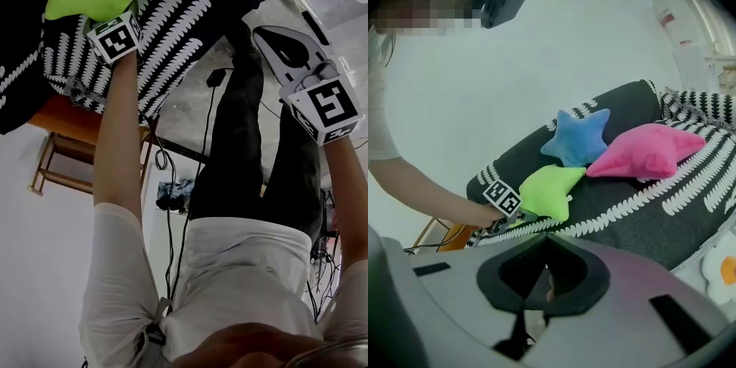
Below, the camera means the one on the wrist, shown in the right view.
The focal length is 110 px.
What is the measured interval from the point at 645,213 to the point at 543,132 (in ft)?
1.904

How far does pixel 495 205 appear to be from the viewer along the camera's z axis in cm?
25.4

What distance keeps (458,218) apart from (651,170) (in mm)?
450

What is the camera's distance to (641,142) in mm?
224

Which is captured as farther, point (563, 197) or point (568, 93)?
point (568, 93)

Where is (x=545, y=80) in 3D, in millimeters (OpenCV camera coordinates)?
(-33, -575, 472)

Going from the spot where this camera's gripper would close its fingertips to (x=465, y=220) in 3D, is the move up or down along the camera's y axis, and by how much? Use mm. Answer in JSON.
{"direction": "down", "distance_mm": 37}

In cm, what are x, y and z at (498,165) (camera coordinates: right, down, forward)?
(-34.0, -12.2, 66.1)

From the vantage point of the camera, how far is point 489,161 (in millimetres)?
694

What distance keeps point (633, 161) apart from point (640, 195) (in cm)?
10.6

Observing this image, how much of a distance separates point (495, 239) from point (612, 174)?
58.3 centimetres

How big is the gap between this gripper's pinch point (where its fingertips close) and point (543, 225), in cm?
31.2

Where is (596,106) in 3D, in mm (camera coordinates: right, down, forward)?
(246, -416, 501)

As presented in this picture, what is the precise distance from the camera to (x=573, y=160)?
45.9cm

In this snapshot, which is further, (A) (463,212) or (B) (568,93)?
(B) (568,93)

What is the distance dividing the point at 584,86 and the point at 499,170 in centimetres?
72.6

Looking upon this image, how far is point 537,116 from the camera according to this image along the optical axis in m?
0.578

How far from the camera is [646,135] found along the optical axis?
0.222 m

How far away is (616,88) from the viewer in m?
0.481

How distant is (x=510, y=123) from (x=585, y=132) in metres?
0.447

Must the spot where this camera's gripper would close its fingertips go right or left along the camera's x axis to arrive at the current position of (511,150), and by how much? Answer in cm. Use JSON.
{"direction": "left", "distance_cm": 24.2}

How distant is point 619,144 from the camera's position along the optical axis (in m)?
0.296

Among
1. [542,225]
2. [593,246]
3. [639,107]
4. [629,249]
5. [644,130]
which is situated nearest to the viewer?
[593,246]

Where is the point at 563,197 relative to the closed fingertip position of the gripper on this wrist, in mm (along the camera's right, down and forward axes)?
(49, -7, 249)

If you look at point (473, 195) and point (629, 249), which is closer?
point (629, 249)

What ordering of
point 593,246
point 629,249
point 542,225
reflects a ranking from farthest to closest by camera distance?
point 542,225 → point 629,249 → point 593,246

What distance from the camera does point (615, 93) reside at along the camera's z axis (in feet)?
1.570
